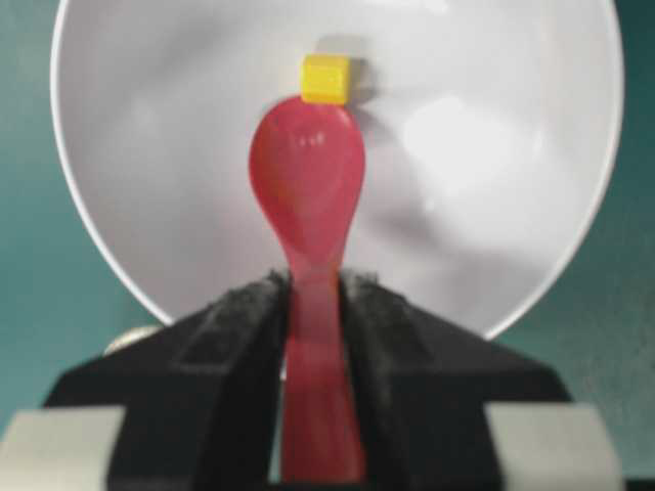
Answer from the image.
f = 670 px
Query: Find the depth of the yellow block @ [324, 78]. Give it in inches. Return JSON.
Result: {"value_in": 7.7}
Query: How distant is the yellow block @ [324, 78] from the pink-red spoon @ [307, 184] in inches? Return JSON.
Result: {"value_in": 1.5}
Query: Less than 10 in from the camera: is that where the spot at pixel [100, 50] is? Return JSON.
Result: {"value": true}
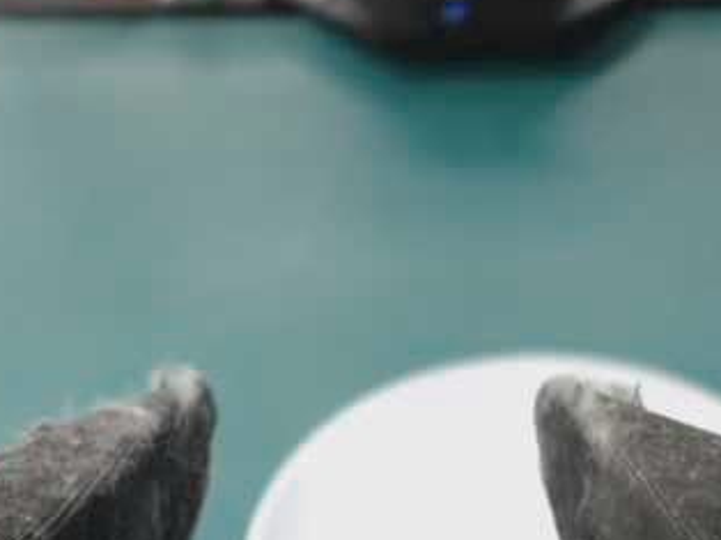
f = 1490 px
Query: Find the depth of the spot at pixel [706, 417]. Give it in inches. Return JSON.
Result: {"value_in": 16.3}
Query: How distant is the spot at pixel [324, 63] from the white bowl @ [361, 518] in inches? Return JSON.
Result: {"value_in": 14.0}
Query: Less than 25 in from the camera: is that where the white bowl @ [361, 518] is? Return JSON.
Result: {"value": true}
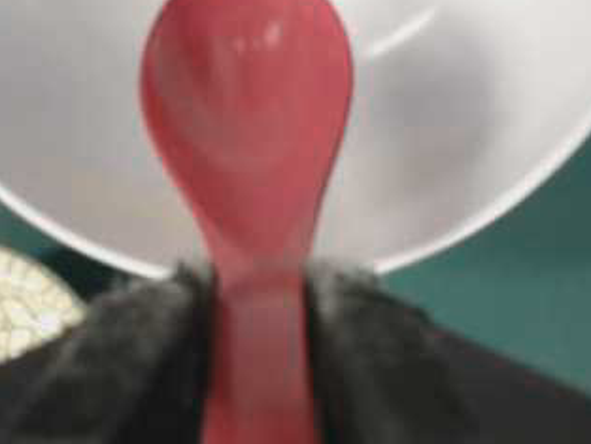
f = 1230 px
Query: Find the depth of the white bowl @ [17, 121]. Give it in inches. Return JSON.
Result: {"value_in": 9.0}
Query: How distant is the spot at pixel [569, 61] from the spot at pixel [374, 91] in inches? Return JSON.
Result: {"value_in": 1.8}
Query: Less than 5.1 in from the camera: is that where the spot at pixel [557, 170] is? Return JSON.
Result: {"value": false}
